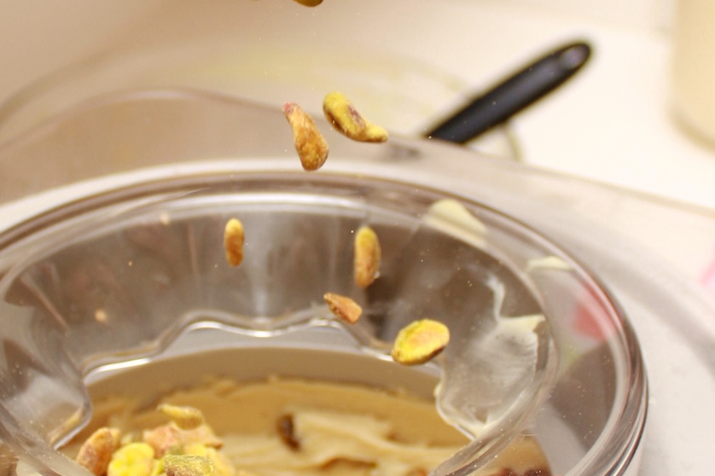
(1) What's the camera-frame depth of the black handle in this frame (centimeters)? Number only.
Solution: 81.1
